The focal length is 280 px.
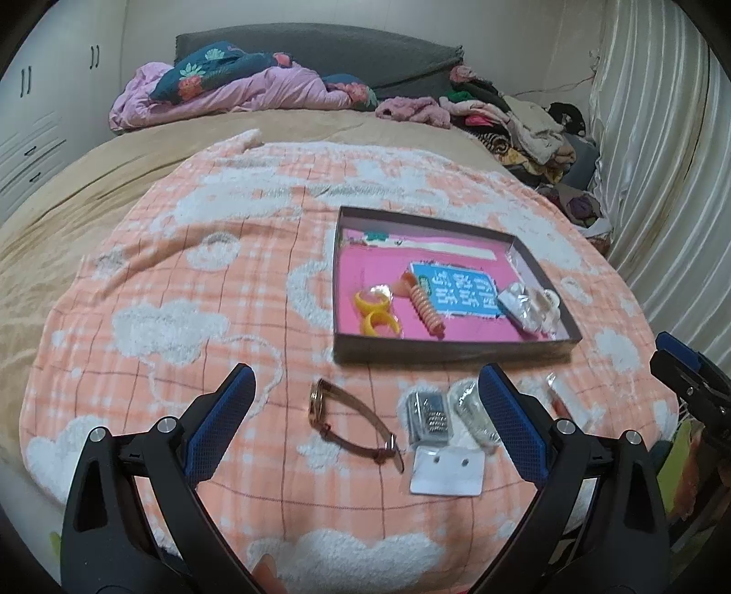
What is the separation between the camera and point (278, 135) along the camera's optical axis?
78.9cm

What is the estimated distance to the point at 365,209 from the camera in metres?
0.40

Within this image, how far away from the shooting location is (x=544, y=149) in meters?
1.35

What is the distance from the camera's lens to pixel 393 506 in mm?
171

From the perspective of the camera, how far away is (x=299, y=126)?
2.976 ft

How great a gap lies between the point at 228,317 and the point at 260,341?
0.164 feet

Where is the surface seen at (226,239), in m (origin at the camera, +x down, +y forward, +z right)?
(-0.070, 0.342, -0.186)

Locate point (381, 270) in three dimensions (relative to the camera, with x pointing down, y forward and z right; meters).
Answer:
(-0.026, 0.351, 0.020)

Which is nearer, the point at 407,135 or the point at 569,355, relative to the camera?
the point at 569,355

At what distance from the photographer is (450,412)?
235mm

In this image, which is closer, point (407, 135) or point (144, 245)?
point (144, 245)

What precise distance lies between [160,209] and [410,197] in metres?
0.48

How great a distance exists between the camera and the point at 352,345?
0.23m

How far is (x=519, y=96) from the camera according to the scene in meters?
1.64

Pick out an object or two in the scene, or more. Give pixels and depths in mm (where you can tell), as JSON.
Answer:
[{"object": "coiled hair tie", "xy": [427, 311]}, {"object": "blanket", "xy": [183, 274], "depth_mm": 294}, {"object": "watch", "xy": [352, 425], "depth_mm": 213}]

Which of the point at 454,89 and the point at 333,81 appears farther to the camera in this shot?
the point at 454,89

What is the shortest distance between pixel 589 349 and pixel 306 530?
413mm

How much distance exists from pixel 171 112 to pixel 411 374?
1.54 metres
